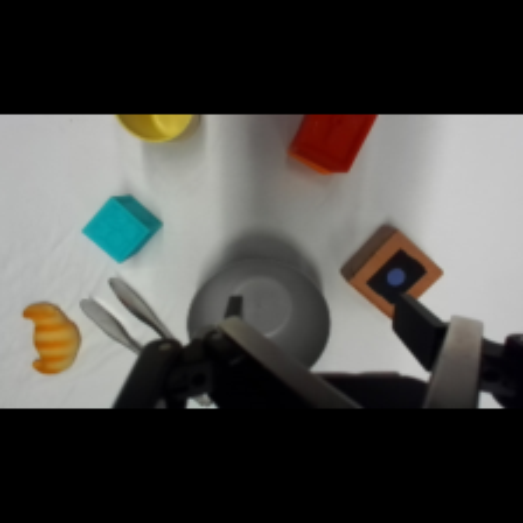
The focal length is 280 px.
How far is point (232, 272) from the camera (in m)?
0.366
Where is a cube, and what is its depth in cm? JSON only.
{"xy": [122, 227], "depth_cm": 32.3}
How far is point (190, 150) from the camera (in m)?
0.350
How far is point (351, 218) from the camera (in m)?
0.375
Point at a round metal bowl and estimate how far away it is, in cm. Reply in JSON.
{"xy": [260, 307], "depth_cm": 39.9}
